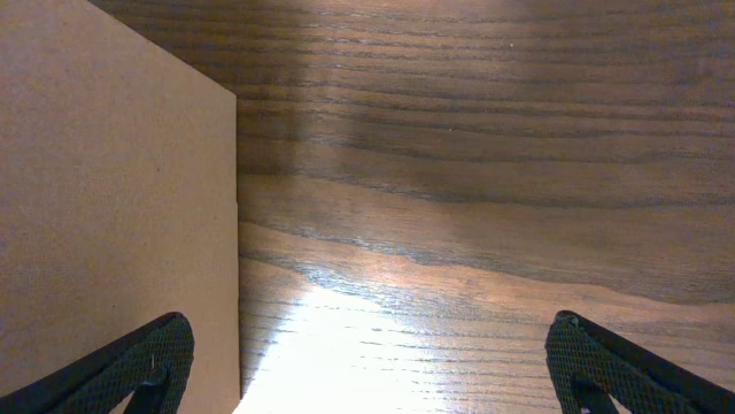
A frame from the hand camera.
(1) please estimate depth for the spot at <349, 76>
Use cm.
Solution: about 15.3 centimeters
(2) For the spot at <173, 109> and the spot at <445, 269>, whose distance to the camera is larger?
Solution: the spot at <445, 269>
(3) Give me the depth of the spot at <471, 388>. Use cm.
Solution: about 15.2 centimeters
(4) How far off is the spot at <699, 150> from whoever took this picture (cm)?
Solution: about 14.1 centimeters
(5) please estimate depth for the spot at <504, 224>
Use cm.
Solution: about 14.9 centimeters
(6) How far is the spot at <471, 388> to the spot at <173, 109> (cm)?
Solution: about 15.0 centimeters
